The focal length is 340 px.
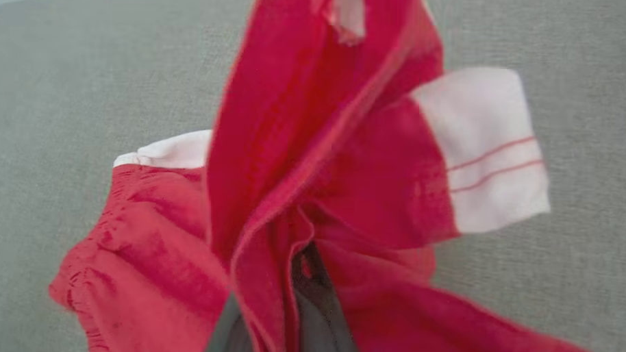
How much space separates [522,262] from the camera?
0.529ft

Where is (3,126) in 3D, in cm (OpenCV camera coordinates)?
(-27.8, -4.5, 27.6)

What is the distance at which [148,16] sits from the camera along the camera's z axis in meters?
0.287

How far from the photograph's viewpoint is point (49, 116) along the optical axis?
0.263 meters

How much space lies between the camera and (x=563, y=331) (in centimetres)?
15.0

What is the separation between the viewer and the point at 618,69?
0.616 ft

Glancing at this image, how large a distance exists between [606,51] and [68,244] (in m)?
0.348

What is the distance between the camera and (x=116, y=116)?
24.3 cm

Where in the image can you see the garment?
[151, 280]

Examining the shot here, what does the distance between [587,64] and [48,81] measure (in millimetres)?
400

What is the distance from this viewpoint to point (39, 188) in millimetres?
238

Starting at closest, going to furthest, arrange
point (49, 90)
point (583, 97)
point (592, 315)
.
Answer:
point (592, 315) < point (583, 97) < point (49, 90)

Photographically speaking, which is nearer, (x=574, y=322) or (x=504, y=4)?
(x=574, y=322)

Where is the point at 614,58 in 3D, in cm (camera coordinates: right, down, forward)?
(16.4, -6.4, 19.1)

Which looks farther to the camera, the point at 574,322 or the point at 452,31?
the point at 452,31

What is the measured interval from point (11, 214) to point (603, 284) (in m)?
0.370

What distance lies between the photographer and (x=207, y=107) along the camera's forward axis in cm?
22.5

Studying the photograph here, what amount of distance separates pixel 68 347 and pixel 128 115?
16.1 cm
